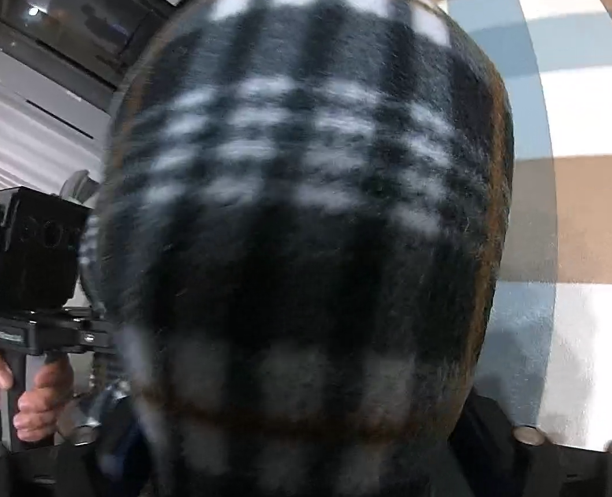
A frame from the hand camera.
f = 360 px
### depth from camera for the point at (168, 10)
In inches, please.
Around 53.8 in.

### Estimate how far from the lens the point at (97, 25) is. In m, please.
Around 1.461 m.

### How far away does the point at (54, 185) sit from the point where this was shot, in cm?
Around 254.3 cm.

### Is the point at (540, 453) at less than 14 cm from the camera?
Yes.

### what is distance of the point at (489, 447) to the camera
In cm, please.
Around 7.1 cm.

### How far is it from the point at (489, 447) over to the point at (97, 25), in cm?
Around 227.2 cm.

